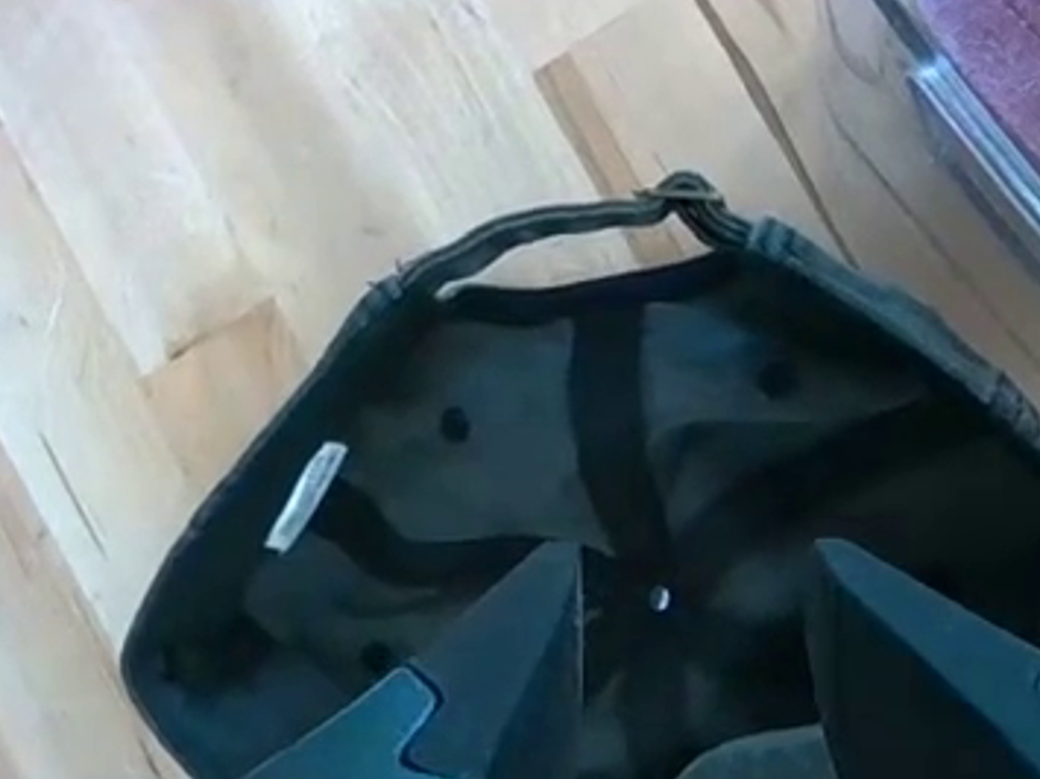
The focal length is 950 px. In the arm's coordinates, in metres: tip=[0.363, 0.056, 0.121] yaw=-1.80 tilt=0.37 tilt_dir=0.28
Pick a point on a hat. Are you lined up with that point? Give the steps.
Hat: at (716, 408)
Going straight down, the gripper lands at: (762, 493)
Gap right in the image ≈ -0.011 m
Gap up in the image ≈ 0.020 m
Image right, in the arm's axes = (cos(yaw), sin(yaw)) = (cos(-1.80), sin(-1.80)) = (-0.227, -0.974)
Image up, in the arm's axes = (-sin(yaw), cos(yaw)) = (0.974, -0.227)
Move = gap right × image right + gap up × image up = -0.011 × (-0.227, -0.974) + 0.020 × (0.974, -0.227) = (0.022, 0.006) m
New position = tip + move = (0.363, 0.056) + (0.022, 0.006) = (0.385, 0.062) m
Distance to move = √(0.022² + 0.006²) = 0.023 m
Lined up (within 0.02 m)? 0.023 ≥ 0.02, so no
